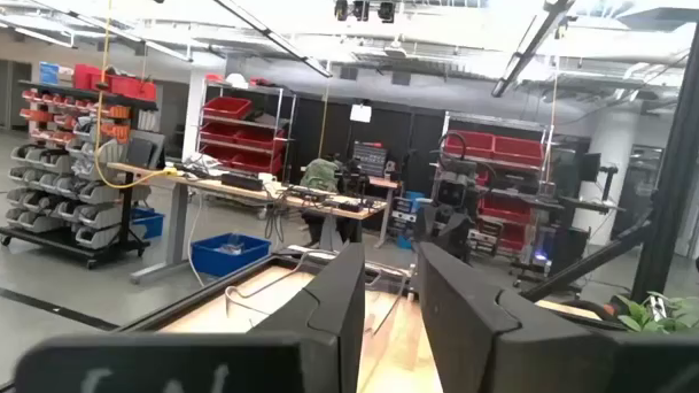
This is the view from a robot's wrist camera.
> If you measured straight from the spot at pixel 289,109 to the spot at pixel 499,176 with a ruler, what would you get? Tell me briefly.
About 2.81 m, straight-line.
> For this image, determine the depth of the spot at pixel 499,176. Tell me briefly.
Around 4.34 m.
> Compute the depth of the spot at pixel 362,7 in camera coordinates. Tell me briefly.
Estimated at 3.79 m.
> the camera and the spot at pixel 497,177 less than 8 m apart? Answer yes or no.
yes
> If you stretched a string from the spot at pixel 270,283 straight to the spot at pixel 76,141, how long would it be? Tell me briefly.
2.60 m
